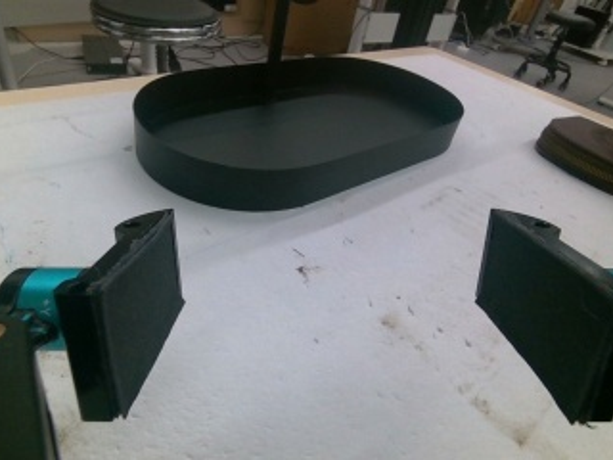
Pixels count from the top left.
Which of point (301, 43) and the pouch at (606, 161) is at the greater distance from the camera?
Point (301, 43)
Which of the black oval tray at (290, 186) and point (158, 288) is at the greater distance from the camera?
The black oval tray at (290, 186)
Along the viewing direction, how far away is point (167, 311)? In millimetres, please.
94 millimetres
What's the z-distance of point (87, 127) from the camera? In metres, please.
0.290 metres
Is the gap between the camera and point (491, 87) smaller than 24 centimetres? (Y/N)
N
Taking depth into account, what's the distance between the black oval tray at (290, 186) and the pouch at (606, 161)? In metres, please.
0.284 metres
